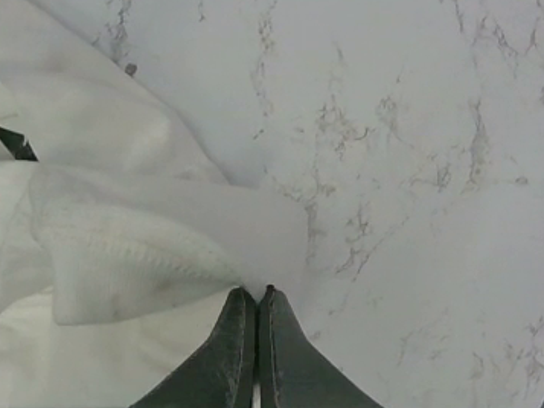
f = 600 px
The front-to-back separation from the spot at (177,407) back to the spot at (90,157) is 0.263 m.
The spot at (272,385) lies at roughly 0.088 m from the camera.
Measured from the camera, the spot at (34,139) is 0.330 m away.
